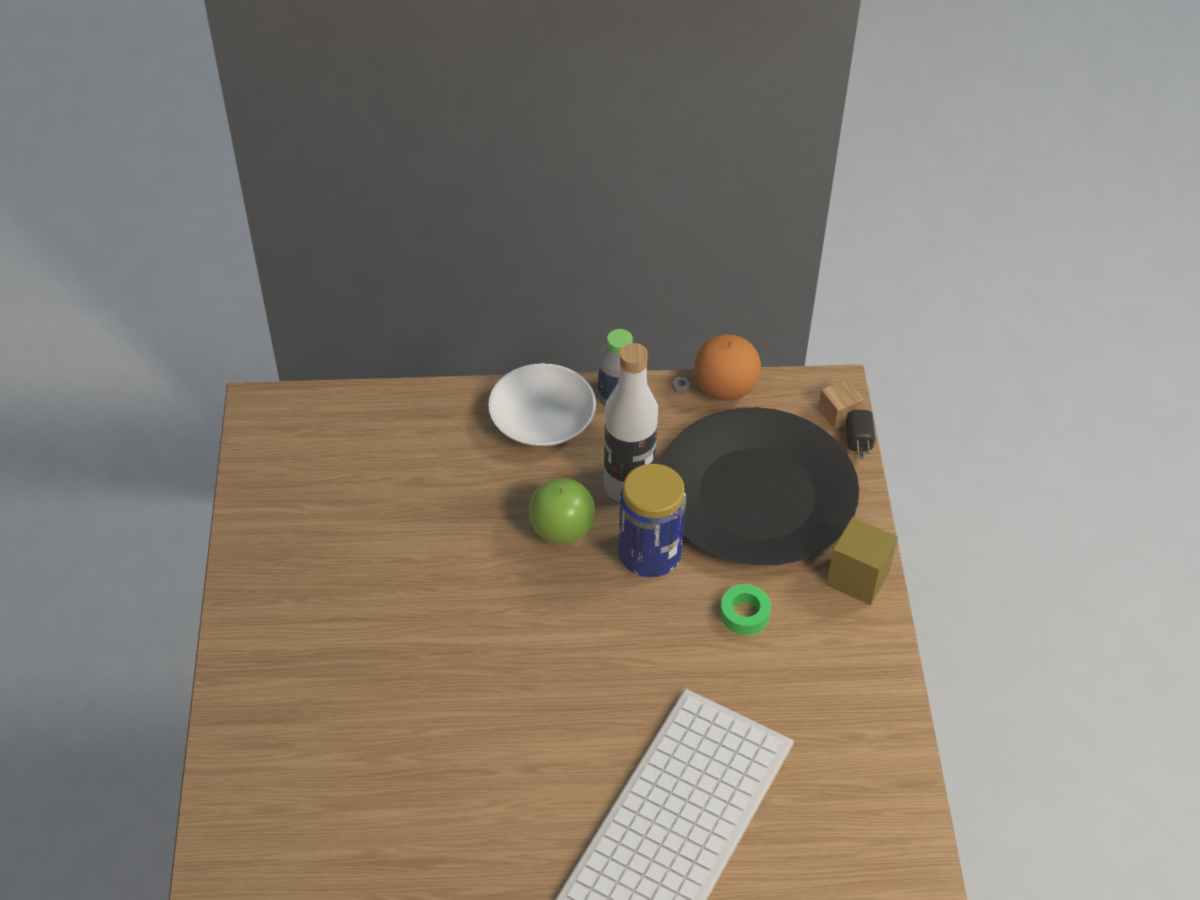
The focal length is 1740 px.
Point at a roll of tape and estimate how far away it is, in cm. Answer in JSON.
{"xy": [745, 597], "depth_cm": 196.7}
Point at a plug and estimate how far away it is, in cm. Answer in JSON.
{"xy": [860, 431], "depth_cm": 209.4}
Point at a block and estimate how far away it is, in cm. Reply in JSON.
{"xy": [861, 560], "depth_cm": 192.7}
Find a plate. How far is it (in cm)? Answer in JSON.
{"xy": [763, 485], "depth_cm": 207.7}
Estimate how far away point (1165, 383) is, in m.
3.156
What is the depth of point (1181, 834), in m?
2.592
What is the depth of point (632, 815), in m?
1.788
